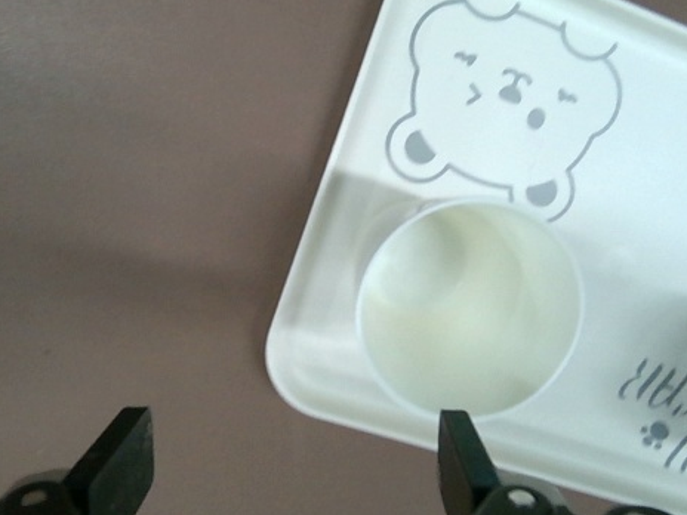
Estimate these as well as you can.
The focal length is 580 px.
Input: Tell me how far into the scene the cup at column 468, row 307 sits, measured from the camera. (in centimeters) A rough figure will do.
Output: 28cm
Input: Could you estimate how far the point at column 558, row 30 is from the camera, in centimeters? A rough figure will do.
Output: 25cm
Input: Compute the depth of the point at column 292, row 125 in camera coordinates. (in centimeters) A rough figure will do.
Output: 25cm
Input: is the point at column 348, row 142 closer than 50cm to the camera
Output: yes
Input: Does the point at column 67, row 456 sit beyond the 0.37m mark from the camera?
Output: no
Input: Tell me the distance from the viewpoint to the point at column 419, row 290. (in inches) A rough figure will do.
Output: 11in
